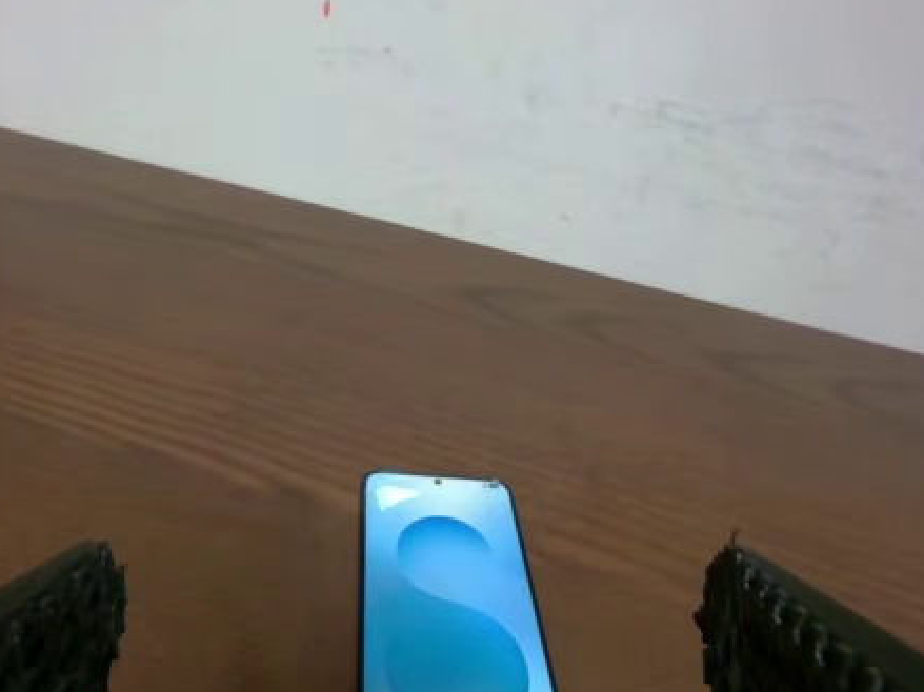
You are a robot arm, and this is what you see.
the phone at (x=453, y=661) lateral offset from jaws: Right 14 millimeters
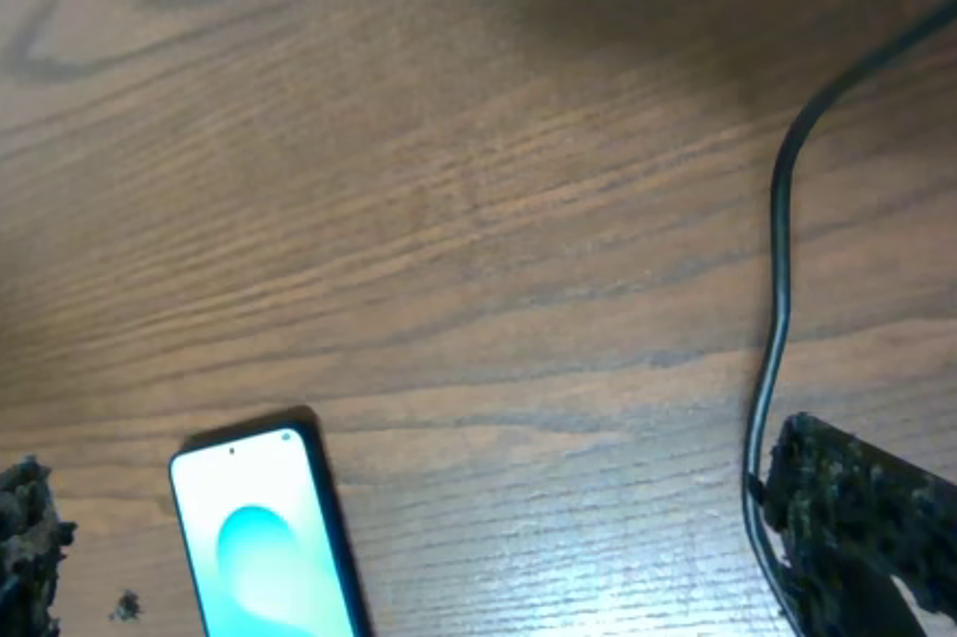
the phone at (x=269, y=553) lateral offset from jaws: Left 48 millimeters
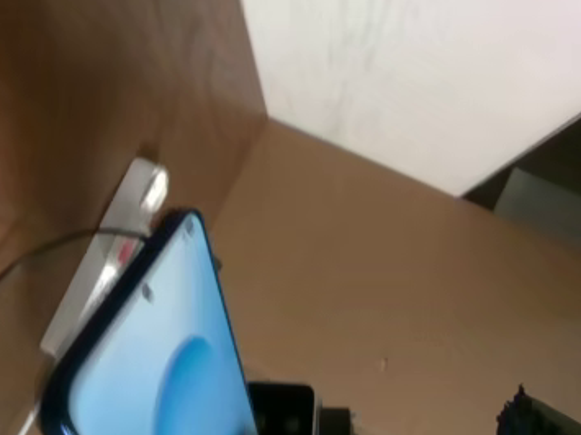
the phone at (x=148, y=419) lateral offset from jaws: Left 22 millimeters
